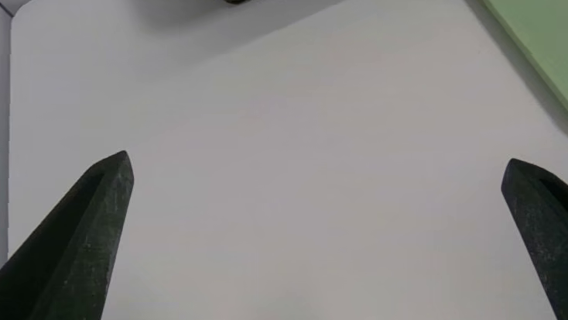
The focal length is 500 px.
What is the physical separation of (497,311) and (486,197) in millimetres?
71

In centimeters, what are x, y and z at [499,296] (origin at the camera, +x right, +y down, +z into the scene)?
(12.3, 7.8, 28.2)

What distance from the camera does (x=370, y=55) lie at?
0.395 m

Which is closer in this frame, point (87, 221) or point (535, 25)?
point (87, 221)

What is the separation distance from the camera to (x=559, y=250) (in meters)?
0.098

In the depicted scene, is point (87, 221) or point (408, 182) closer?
point (87, 221)

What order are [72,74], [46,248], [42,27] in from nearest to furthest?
[46,248], [72,74], [42,27]

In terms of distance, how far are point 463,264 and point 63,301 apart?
26.1 centimetres

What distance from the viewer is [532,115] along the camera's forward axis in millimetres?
332

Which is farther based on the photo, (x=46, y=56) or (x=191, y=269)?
(x=46, y=56)

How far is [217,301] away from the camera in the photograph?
32.6cm

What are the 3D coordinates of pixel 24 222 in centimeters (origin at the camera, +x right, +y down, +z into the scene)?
(-21.6, 5.2, 40.7)

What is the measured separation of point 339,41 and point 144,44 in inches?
7.44

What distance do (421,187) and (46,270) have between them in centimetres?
27.7

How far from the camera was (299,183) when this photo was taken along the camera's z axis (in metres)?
0.354

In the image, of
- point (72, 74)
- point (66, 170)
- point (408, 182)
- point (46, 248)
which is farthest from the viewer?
point (72, 74)

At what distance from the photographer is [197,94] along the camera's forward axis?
424 millimetres

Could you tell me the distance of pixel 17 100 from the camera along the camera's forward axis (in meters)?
0.488

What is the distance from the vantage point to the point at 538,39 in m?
0.356

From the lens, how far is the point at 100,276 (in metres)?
0.100

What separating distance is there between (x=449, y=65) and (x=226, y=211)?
194 millimetres

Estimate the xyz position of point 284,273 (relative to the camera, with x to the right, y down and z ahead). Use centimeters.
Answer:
(0.0, 7.4, 32.3)

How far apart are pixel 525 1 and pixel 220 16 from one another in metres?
0.253
